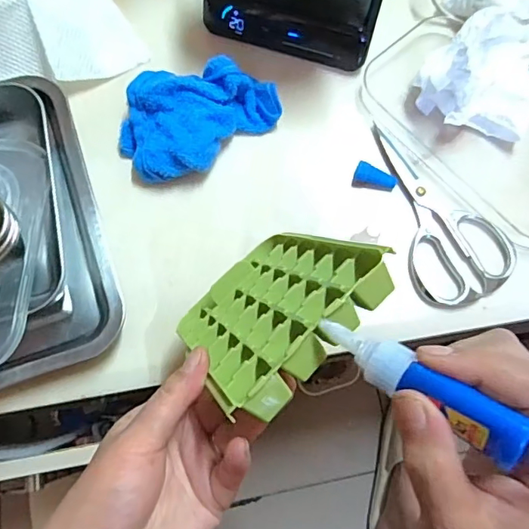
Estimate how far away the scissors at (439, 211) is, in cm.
45.5
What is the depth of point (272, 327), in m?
0.300
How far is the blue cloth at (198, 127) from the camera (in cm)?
45.3
